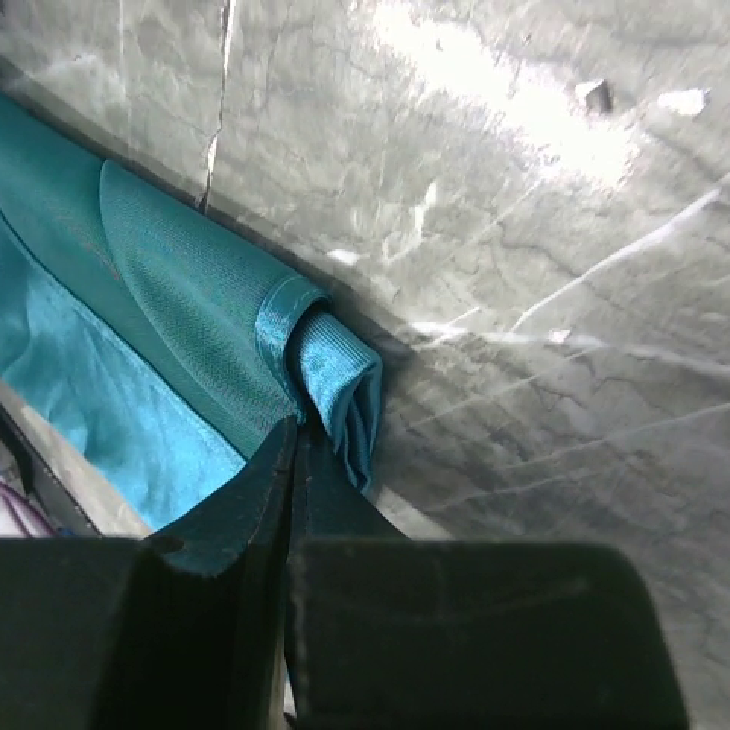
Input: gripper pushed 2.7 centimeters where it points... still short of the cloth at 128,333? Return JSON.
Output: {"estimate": true}
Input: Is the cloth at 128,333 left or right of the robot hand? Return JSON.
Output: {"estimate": "left"}
